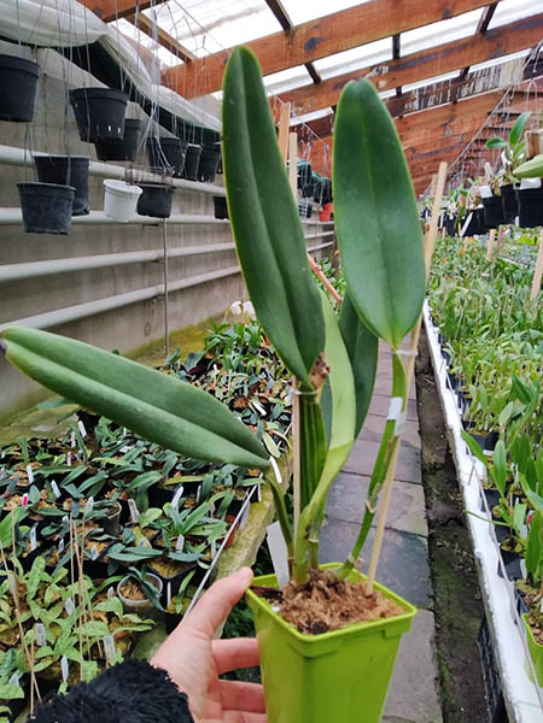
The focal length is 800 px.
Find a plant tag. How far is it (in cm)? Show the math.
Location: (278, 553)
Edges: (273, 523), (282, 587)
Apparent span = sqrt((282 - 273)**2 + (587 - 523)**2) = 65 px
Physical span ~ 5.4 cm
Distance from the camera = focal length * physical span / apparent span = 800 * 5.4 / 65 = 66.5 cm
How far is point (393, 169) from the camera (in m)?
0.604
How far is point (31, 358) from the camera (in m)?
0.556
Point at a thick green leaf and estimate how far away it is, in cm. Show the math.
Location: (268, 219)
Edges: (232, 53), (304, 383)
Apparent span = sqrt((304 - 232)**2 + (383 - 53)**2) = 338 px
Physical span ~ 25.1 cm
Distance from the camera = focal length * physical span / apparent span = 800 * 25.1 / 338 = 59.4 cm
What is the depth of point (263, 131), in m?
0.584
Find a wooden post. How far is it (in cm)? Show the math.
Location: (408, 376)
Edges: (372, 589), (444, 163)
Apparent span = sqrt((444 - 372)**2 + (589 - 163)**2) = 432 px
Physical span ~ 33.6 cm
Distance from the camera = focal length * physical span / apparent span = 800 * 33.6 / 432 = 62.2 cm
